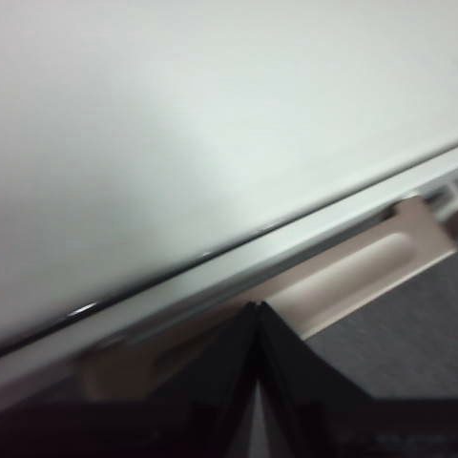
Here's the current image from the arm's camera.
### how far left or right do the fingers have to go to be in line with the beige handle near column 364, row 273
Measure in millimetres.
right by 35 mm

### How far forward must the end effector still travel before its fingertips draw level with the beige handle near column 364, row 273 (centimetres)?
approx. 2.5 cm

